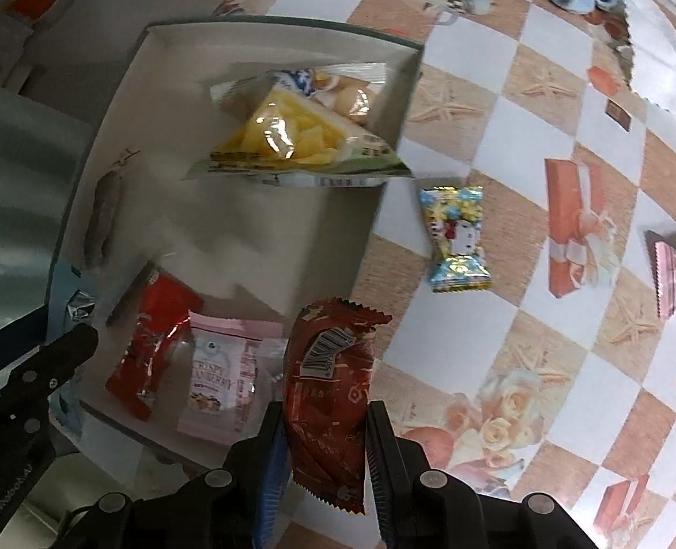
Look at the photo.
> Which has more distance from the camera: the spot at 332,449 or the colourful candy packet located at 456,240?
the colourful candy packet located at 456,240
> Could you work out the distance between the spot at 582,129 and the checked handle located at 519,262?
I can't tell, because I don't see any checked handle.
> Give the pixel coordinates of a small red packet.
148,346
> am i right that the spot at 38,375 is further from camera than the spot at 204,248
no
> Let me know the depth of the pink cranberry packet.
7.8 inches
